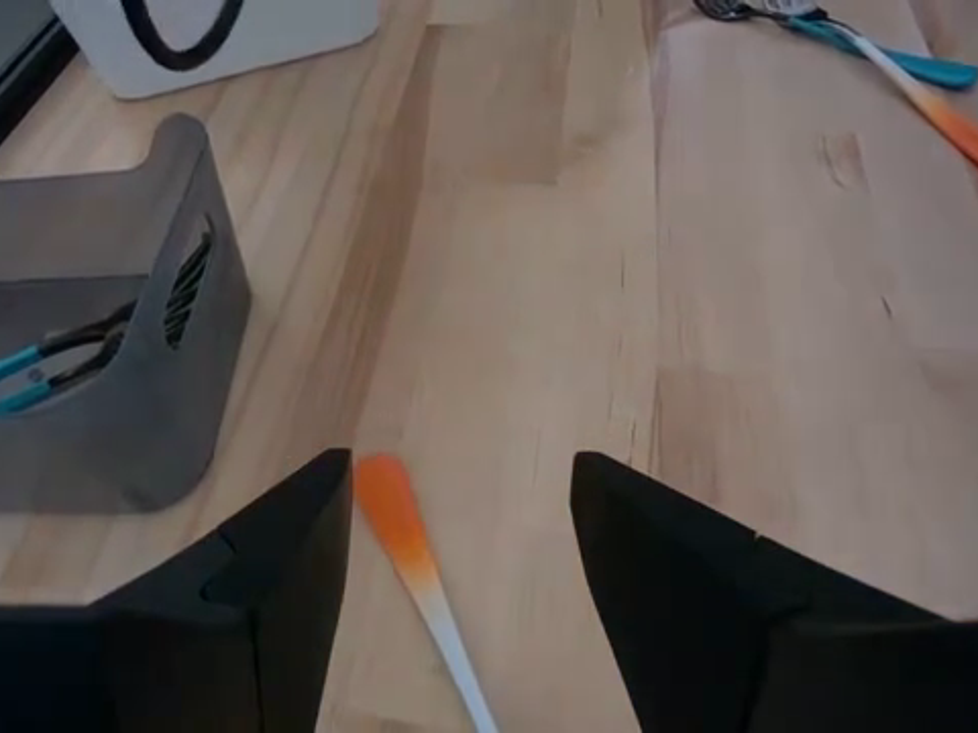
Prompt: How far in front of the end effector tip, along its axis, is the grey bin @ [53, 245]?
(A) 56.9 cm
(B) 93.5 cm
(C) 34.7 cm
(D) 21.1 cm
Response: (D) 21.1 cm

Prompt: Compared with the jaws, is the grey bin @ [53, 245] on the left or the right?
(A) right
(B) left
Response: (B) left

